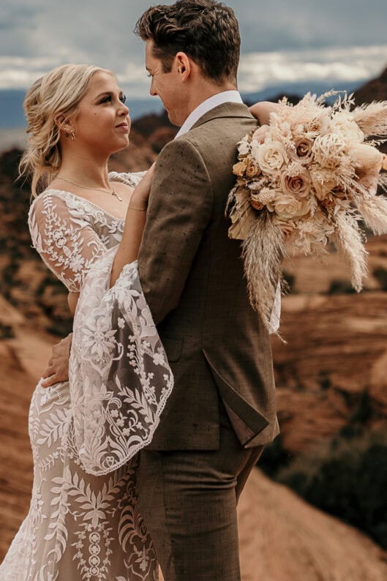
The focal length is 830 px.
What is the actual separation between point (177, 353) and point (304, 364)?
1705 cm

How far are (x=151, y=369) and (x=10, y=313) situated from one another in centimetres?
1510

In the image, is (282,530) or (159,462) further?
(282,530)

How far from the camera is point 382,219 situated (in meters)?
2.34

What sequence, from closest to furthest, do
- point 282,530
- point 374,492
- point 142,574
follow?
point 142,574
point 282,530
point 374,492

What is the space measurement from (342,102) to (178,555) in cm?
147

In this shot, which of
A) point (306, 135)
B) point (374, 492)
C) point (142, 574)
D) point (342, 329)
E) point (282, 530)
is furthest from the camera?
point (342, 329)

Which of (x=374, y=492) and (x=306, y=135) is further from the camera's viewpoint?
(x=374, y=492)

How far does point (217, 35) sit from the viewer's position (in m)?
2.50

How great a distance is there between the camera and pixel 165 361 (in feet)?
8.44

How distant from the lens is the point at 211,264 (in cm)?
253

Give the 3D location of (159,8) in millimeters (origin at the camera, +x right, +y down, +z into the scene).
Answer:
(-105, -878, 2556)

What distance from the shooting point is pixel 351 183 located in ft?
7.57

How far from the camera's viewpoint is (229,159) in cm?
247

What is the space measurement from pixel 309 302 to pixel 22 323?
721 centimetres

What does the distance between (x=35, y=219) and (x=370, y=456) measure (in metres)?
13.9

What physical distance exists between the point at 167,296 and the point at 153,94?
71 cm

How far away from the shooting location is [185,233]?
7.91 feet

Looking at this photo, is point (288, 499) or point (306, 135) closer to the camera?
point (306, 135)

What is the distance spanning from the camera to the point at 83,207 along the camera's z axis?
10.5 ft

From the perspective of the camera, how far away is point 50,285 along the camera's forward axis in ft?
76.5

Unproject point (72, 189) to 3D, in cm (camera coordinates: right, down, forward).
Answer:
(-49, -41, 336)

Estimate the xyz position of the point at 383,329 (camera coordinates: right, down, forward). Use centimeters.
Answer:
(443, 91, 1928)
